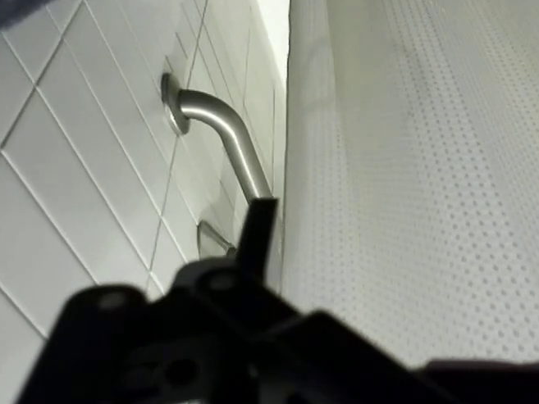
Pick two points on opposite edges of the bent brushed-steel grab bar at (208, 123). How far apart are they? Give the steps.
Physical size ≈ 20.9 cm
Edges: (160, 78), (267, 180)
Size in the image = √((267 - 160)² + (180 - 78)²) = 148 px
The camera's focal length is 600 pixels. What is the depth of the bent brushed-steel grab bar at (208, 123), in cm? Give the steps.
Depth = focal length · physical size / size in the image = 600 · 20.9 / 148 = 84.7 cm
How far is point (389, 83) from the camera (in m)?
0.56
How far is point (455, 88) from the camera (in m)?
0.54
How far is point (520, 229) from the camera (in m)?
0.41
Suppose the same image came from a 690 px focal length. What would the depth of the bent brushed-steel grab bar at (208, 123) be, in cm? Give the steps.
Depth = focal length · physical size / size in the image = 690 · 20.9 / 148 = 97.4 cm
